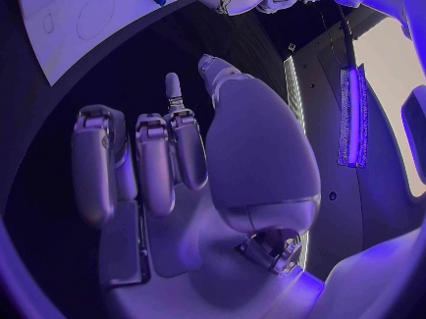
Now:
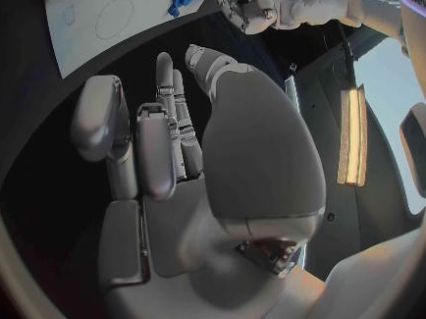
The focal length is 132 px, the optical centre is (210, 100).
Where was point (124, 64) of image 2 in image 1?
[114, 57]
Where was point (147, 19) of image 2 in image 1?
[132, 11]
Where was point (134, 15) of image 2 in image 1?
[117, 9]
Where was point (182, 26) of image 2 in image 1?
[171, 14]
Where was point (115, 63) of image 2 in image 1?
[104, 59]
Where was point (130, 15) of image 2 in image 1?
[111, 10]
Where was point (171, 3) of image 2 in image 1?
out of view
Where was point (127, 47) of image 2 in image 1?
[114, 42]
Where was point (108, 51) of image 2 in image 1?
[95, 49]
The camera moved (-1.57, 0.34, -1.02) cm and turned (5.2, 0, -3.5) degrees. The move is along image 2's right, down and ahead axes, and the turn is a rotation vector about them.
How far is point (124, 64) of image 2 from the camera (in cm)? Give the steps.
Match in image 1: (114, 57)
Lens distortion: too large to triangulate
Depth by eye ≈ 26.2 cm
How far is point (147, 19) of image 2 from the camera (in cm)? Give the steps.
Match in image 1: (132, 11)
Lens distortion: too large to triangulate
Depth by eye ≈ 21.7 cm
